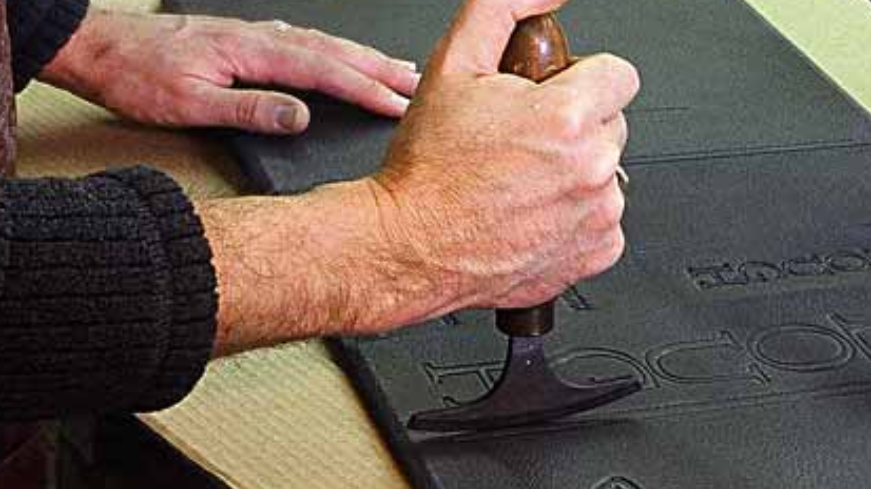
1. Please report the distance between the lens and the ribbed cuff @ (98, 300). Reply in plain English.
From the viewpoint of this photo, the ribbed cuff @ (98, 300) is 134 centimeters away.
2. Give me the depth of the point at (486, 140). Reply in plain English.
Along the camera's viewing axis, the point at (486, 140) is 144 centimeters out.
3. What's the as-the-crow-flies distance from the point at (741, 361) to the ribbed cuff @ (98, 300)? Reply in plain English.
The real-world distance between the point at (741, 361) and the ribbed cuff @ (98, 300) is approximately 32 centimeters.
